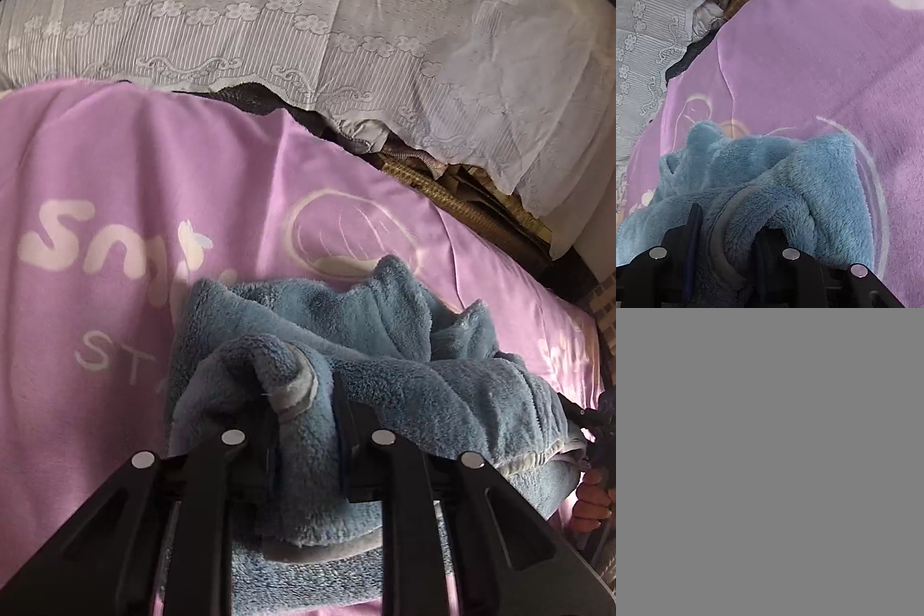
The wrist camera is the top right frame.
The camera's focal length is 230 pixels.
<question>Let me check the distance from the point at column 689, row 137 to the point at column 631, row 112. Give it in centimeters. Digits only.</question>
<answer>61</answer>
<question>If you measured straight from the point at column 839, row 57 to the point at column 730, row 163 with a ruler, what would you get (centimeters)? Digits only.</question>
<answer>10</answer>
<question>Tell me how far into the scene the point at column 730, row 163 sits, measured from the camera. Give it in centimeters. Digits only.</question>
<answer>15</answer>
<question>State how much farther from the camera the point at column 689, row 137 is than the point at column 884, row 92. Give it in centimeters. Digits only.</question>
<answer>12</answer>
<question>I need to know if the point at column 688, row 256 is closer than 4 cm to the camera. Yes or no?</question>
<answer>no</answer>
<question>What's the z-distance of the point at column 631, row 112 from the camera (centimeters)? Digits only.</question>
<answer>68</answer>
<question>distance from camera to the point at column 839, row 57 (centimeters)? Digits only.</question>
<answer>14</answer>
<question>dist the point at column 688, row 256 to the point at column 759, row 86 (centimeters)? Digits only.</question>
<answer>17</answer>
